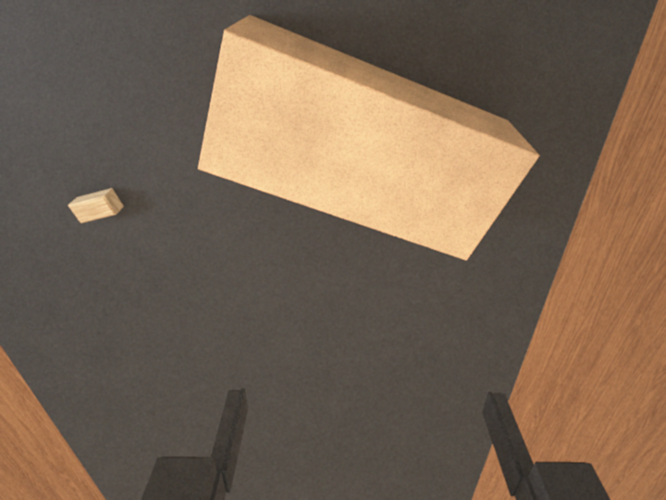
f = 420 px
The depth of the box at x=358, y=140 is 11.3 inches.
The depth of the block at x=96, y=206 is 15.5 inches.
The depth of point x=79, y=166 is 15.4 inches.
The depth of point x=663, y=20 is 37.5 inches.
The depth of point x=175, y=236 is 17.0 inches.
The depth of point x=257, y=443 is 25.7 inches.
